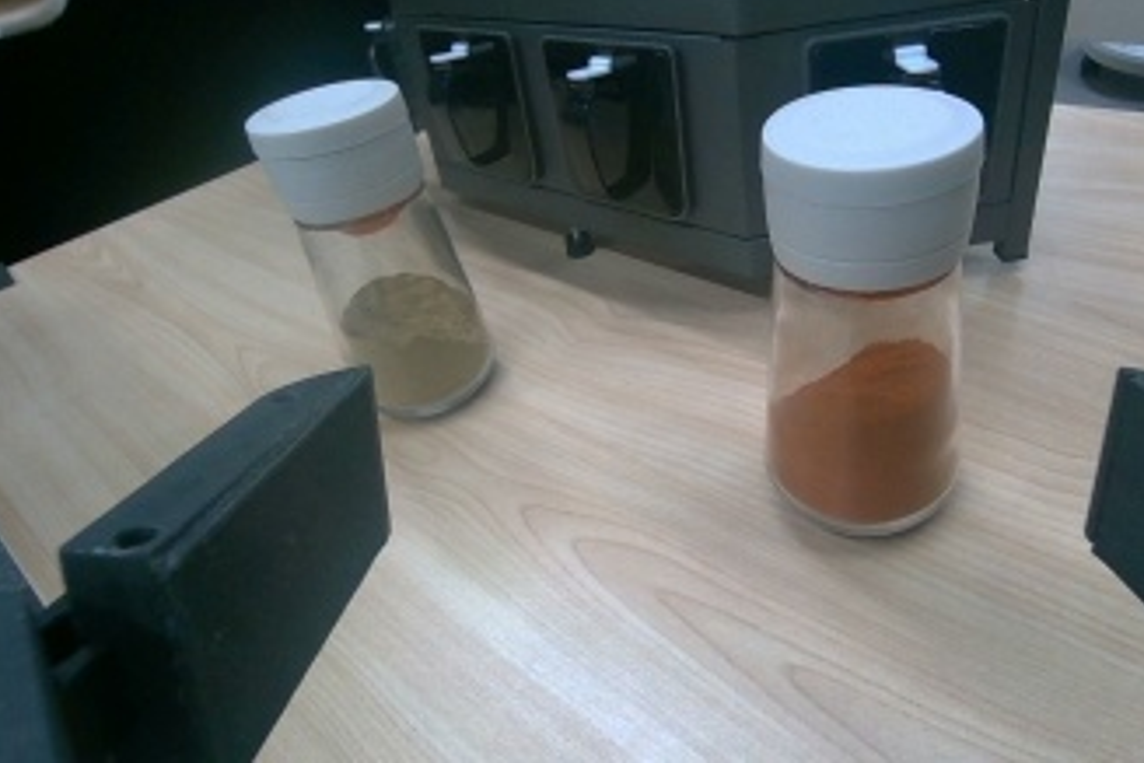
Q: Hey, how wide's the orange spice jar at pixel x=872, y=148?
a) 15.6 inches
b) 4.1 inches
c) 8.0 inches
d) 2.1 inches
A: d
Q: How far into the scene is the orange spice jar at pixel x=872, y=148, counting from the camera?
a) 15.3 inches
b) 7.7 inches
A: b
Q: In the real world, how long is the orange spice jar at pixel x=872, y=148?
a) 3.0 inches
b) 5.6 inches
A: b
